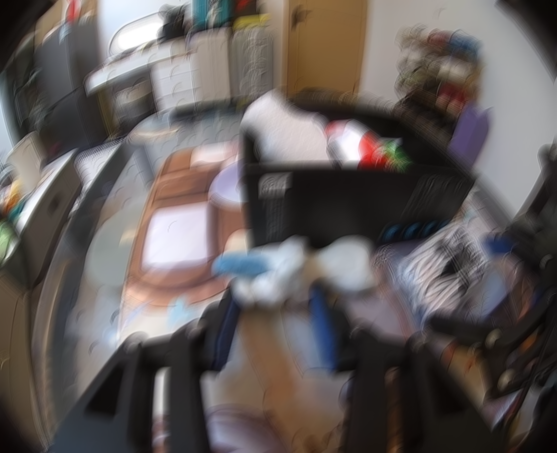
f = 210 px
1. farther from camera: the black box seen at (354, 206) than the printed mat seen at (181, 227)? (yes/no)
no
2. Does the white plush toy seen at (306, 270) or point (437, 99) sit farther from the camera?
point (437, 99)
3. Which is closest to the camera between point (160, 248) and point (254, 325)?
point (254, 325)
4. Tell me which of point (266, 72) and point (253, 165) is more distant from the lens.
point (266, 72)
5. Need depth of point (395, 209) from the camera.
around 11.9 cm
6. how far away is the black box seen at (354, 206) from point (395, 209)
around 3.1 cm
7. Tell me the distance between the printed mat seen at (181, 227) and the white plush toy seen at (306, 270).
around 11.2 cm
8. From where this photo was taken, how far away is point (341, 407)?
around 8.4 cm
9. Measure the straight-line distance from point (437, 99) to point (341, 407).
around 171.9 cm
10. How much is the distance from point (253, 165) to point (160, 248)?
around 10.2 cm
